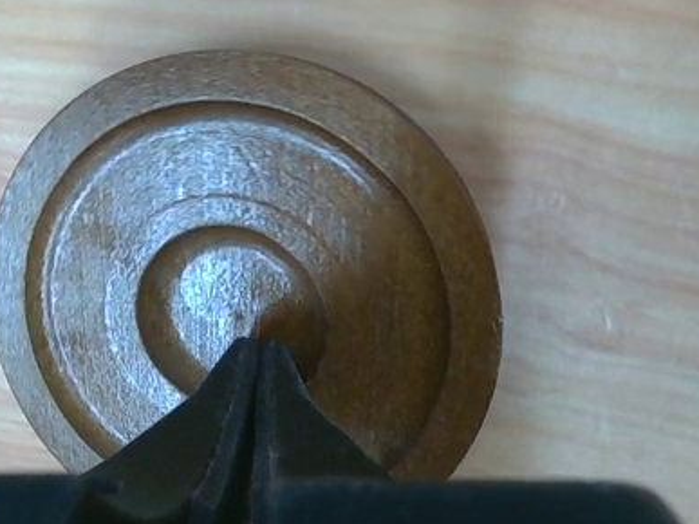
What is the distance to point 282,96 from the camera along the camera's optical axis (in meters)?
0.130

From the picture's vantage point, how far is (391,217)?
0.134 m

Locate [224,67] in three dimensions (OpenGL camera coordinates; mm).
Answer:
(-23, 36, -130)

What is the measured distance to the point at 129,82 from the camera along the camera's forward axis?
13.2 cm

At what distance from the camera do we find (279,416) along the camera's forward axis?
0.322ft

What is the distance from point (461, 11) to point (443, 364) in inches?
2.63

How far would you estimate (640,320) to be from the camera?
0.143 m

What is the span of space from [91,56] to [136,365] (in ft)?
0.217

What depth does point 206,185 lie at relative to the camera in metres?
0.135

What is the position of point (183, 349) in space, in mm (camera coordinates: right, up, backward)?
(-35, -19, -147)

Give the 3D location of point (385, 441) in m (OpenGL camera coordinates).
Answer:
(0.007, -0.037, -0.147)

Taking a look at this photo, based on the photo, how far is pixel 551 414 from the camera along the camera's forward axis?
15.0 cm

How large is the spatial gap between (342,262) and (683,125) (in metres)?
0.067

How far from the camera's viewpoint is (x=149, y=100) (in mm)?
132

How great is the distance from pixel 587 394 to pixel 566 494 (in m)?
0.122

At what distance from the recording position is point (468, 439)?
14.2 cm

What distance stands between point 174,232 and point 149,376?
0.033 meters

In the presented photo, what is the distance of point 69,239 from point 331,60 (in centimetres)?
6.4
